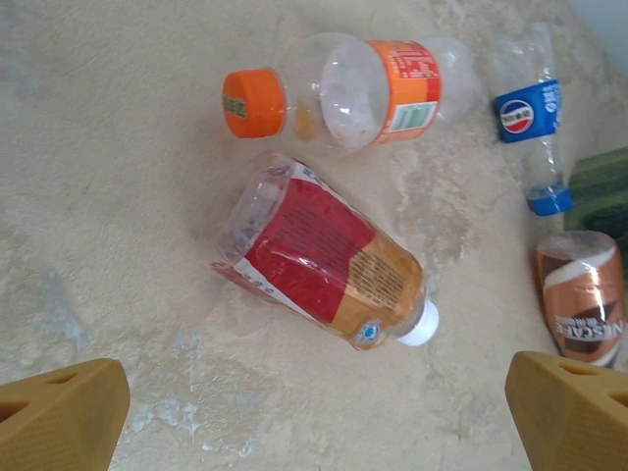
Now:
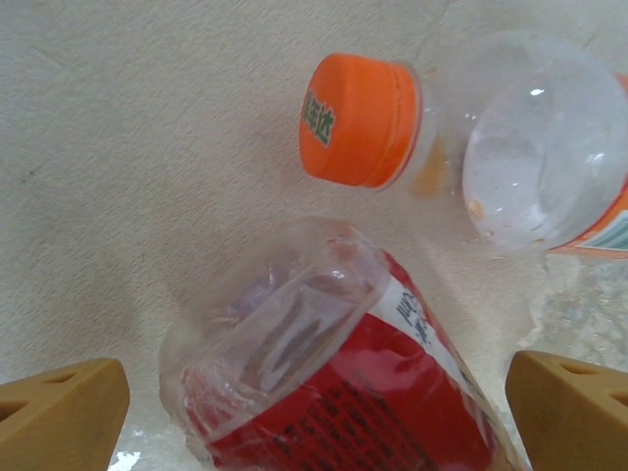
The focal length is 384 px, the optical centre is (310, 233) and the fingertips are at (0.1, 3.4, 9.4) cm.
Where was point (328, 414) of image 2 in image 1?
[290, 224]
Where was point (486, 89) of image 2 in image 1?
[312, 68]
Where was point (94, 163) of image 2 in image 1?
[118, 172]
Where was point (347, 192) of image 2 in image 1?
[262, 146]
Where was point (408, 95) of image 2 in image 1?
[274, 82]
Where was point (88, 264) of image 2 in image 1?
[136, 230]
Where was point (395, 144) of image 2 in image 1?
[277, 108]
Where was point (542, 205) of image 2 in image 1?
[359, 115]
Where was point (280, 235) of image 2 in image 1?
[234, 181]
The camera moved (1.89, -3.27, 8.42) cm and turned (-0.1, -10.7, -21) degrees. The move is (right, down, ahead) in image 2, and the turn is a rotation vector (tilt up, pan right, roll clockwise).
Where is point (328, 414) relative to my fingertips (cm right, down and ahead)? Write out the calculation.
In image 1: (290, 224)
Lens distortion: small
Corrected for the turn = (290, 224) rotated by (0.1, 10.7, 21) degrees = (365, 230)
Disparity in y = 230 - 414 = -184 px
Pixels from centre = 230 - 233 = -3 px
Depth = (focal length · move down - pixels from centre · move ahead) / disparity = (384 · (-3.27) - (-3) · 8.42) / (-184) = (-1255.68 - (-25.26)) / (-184) = -1230.42 / (-184) = 6.7 cm
Right of the camera = (x - centre x) · depth / focal length = (328 - 310) · 6.7 / 384 = 0.3 cm
Down from the camera = (y - centre y) · depth / focal length = (414 - 233) · 6.7 / 384 = 3.2 cm
Offset = (right, down, depth) - fingertips = (0.3, 3.2, 6.7) - (0.1, 3.4, 9.4) = (0.2, -0.2, -2.7) cm
Is that point where the fingertips would close? maybe
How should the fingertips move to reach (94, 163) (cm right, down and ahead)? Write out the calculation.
In image 1: (118, 172)
Lens distortion: small
Corrected for the turn = (118, 172) rotated by (0.1, 10.7, 21) degrees = (231, 127)
Disparity in x = 231 - 94 = 137 px
Pixels from centre = 231 - 310 = -79 px
Depth = (focal length · move right - pixels from centre · move ahead) / disparity = (384 · 1.89 - (-79) · 8.42) / 137 = (725.76 - (-665.18)) / 137 = 1390.94 / 137 = 10.2 cm
Right of the camera = (x - centre x) · depth / focal length = (94 - 310) · 10.2 / 384 = -5.7 cm
Down from the camera = (y - centre y) · depth / focal length = (163 - 233) · 10.2 / 384 = -1.9 cm
Offset = (right, down, depth) - fingertips = (-5.7, -1.9, 10.2) - (0.1, 3.4, 9.4) = (-5.8, -5.3, 0.8) cm
Is that point where the fingertips would close? no
